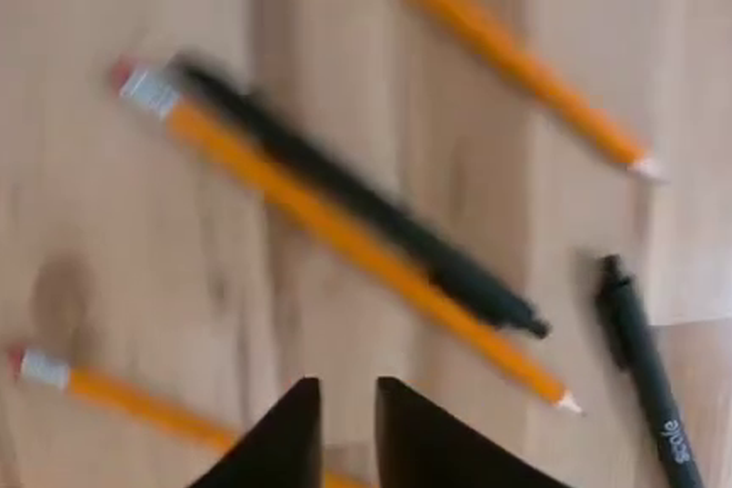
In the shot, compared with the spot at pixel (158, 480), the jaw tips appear higher.
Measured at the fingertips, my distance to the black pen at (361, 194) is 8.0 centimetres.
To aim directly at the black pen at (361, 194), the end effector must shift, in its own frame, up.
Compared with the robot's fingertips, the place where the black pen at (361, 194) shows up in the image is higher.
